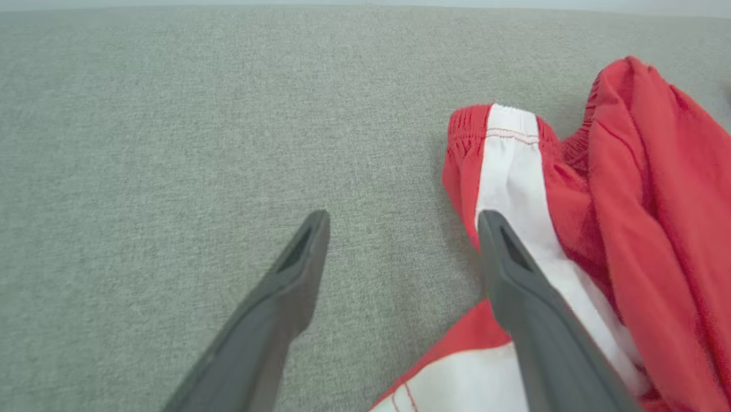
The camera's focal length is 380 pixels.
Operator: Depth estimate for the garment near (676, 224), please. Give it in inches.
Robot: 5.5 inches
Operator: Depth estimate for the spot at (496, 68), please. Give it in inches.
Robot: 10.1 inches
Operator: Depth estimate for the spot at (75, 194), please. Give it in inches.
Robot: 7.0 inches
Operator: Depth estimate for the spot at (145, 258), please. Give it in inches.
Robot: 6.4 inches
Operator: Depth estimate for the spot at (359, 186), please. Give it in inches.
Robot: 7.4 inches
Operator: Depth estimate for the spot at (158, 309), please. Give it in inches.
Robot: 6.0 inches
